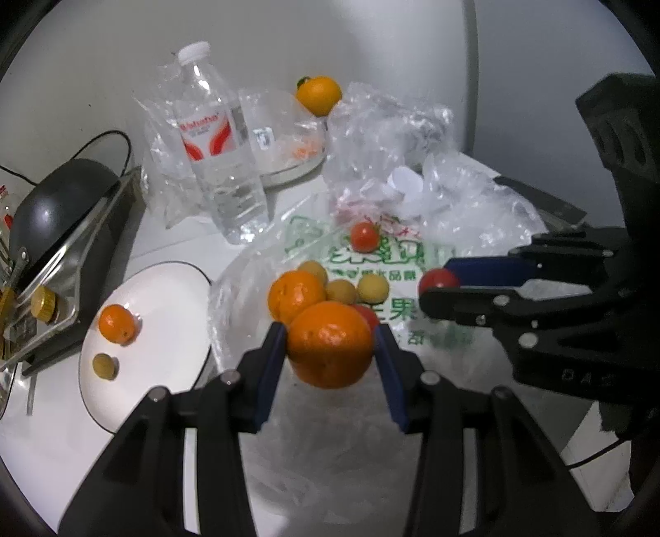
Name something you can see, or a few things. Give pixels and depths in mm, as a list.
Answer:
- plate [165,331]: 195 mm

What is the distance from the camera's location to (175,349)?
18.1cm

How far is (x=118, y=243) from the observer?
33.6cm

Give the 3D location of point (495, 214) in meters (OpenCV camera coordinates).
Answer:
(0.170, -0.053, 0.213)

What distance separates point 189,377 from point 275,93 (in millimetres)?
355

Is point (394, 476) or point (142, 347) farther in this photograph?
point (142, 347)

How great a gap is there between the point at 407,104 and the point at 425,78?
546mm

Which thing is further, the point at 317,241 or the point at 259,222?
the point at 259,222

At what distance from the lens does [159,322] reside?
202 millimetres

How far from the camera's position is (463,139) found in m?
0.73

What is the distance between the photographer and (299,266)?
0.21 meters

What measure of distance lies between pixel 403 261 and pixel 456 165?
4.96 inches

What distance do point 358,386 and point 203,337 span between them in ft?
0.42

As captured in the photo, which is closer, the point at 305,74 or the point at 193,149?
the point at 193,149

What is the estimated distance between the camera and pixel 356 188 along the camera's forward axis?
0.756ft

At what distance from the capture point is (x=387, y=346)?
0.322 ft

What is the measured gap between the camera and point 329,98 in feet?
1.37

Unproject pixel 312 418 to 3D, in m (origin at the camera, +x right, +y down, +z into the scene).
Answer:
(-0.010, 0.097, 0.142)
